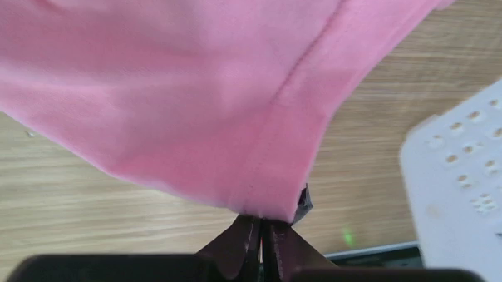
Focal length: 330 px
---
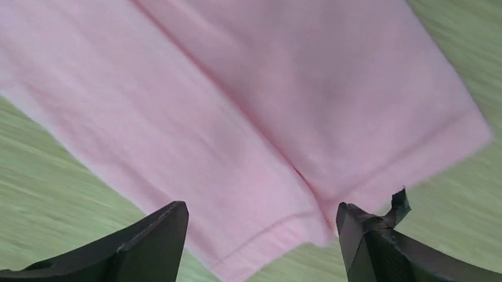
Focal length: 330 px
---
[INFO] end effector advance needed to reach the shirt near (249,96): 8.2 cm
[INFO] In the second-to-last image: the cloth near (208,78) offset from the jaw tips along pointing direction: 2.4 cm
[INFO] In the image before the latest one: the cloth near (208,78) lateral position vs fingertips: 2.0 cm left
